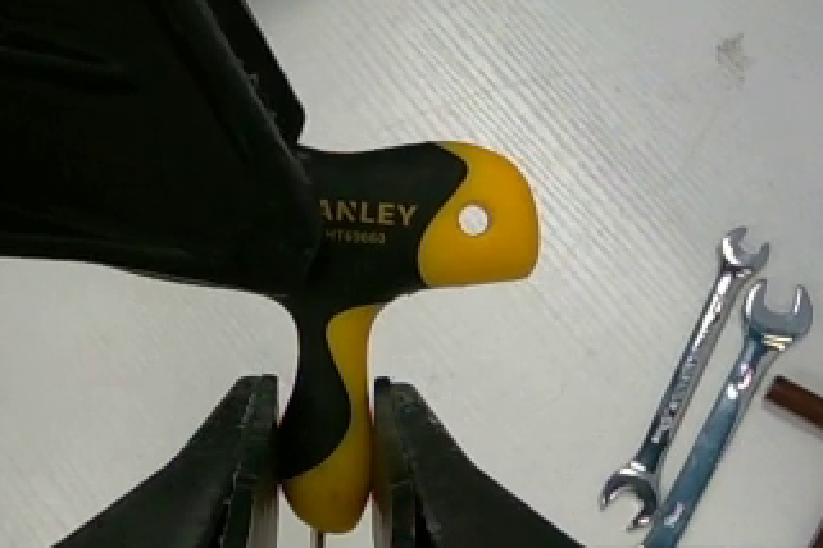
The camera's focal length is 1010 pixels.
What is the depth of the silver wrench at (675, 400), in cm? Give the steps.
True size ≈ 10.2 cm
Endpoints: (632, 491), (748, 249)
Size in the image = sqrt((748 - 632)^2 + (491 - 249)^2) = 268 px
Distance = focal length * true size / size in the image = 1010 * 10.2 / 268 = 38.4 cm
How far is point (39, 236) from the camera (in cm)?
12.0
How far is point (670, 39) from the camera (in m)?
0.409
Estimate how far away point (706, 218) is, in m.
0.390
